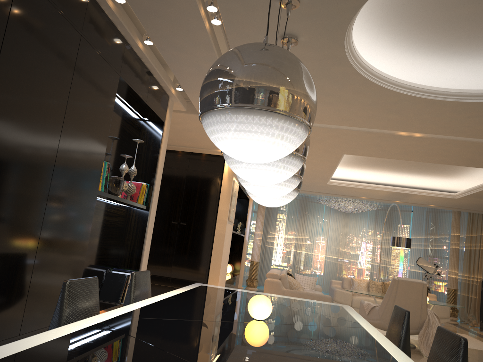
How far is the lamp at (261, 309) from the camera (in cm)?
214.1
